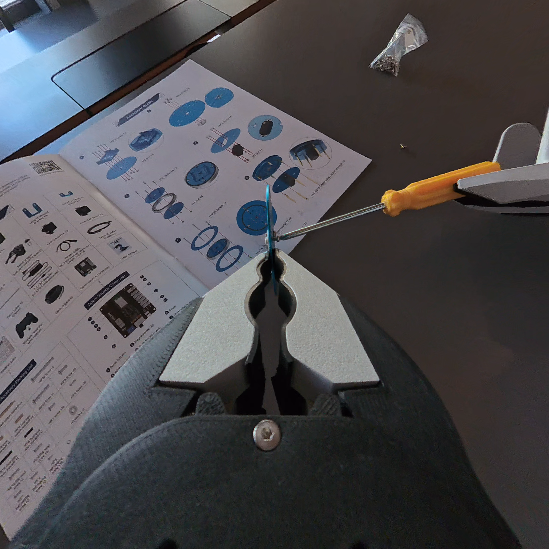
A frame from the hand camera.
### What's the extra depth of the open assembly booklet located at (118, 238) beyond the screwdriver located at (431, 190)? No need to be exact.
3 in

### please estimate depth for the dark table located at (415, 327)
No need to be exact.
7 in

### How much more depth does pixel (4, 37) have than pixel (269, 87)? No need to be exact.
33 in

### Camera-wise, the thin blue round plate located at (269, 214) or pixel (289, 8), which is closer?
The thin blue round plate located at (269, 214)

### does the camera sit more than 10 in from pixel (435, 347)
Nope

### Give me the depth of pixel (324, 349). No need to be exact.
3 in

